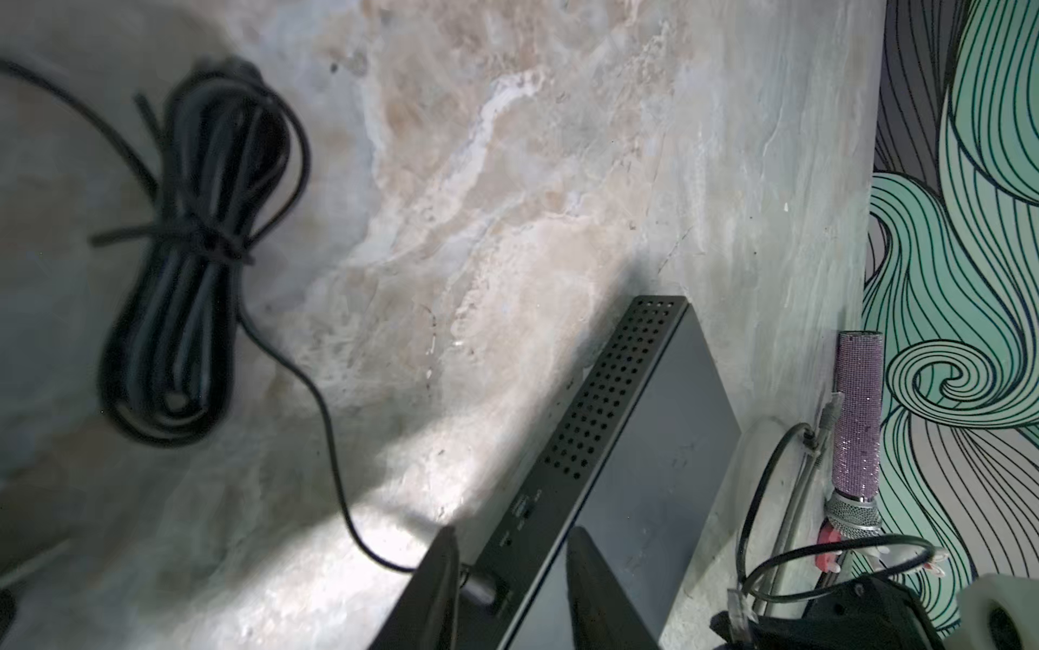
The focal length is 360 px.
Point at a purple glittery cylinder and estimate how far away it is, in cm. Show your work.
Location: (860, 346)
Edges: (854, 496), (861, 331)
Size in the image = sqrt((861 - 854)^2 + (496 - 331)^2) = 165 px
Real size: about 18.7 cm
Distance = focal length * real size / size in the image = 360 * 18.7 / 165 = 40.8 cm
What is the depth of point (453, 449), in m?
0.12
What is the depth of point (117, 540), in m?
0.07
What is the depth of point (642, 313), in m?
0.17
